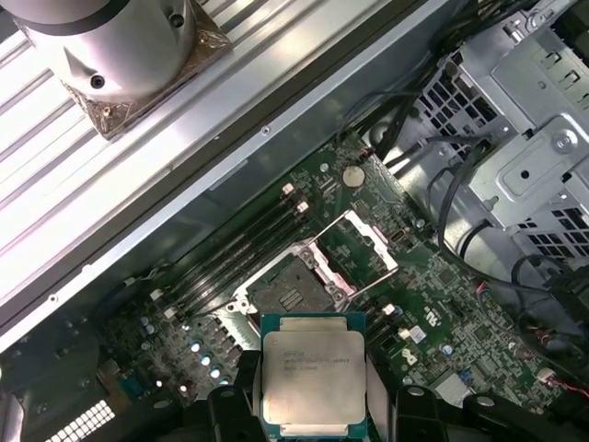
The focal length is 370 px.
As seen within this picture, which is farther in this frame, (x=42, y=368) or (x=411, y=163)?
(x=411, y=163)

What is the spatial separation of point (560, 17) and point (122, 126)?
37.8 cm

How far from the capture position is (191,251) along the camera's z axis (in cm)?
33.1

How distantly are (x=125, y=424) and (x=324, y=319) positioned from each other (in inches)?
3.52

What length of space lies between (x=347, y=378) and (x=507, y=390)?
0.25 meters

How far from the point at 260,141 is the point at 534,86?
0.21m

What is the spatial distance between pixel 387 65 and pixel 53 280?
0.819 ft

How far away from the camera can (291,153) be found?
0.29 m

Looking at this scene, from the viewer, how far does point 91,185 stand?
1.201 ft

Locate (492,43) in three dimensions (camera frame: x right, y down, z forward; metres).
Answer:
(0.144, -0.130, 0.259)

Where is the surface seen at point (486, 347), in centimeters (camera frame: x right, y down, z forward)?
(17.3, 10.9, 32.2)

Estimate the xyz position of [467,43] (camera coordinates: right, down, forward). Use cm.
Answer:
(12.6, -13.1, 26.0)

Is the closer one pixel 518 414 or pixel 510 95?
pixel 518 414

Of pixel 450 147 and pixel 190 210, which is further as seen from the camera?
pixel 450 147

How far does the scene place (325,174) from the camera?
33.7 centimetres

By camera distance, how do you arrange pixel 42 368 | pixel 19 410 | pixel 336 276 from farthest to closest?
pixel 336 276
pixel 42 368
pixel 19 410

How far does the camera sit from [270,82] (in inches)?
14.47

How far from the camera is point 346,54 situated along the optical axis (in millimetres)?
190

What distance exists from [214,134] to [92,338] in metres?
0.21

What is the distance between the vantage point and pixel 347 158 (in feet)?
1.10

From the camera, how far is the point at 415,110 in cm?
34.7

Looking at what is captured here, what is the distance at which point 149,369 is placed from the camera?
326mm

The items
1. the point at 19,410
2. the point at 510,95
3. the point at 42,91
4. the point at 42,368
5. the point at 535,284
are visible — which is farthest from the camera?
the point at 42,91
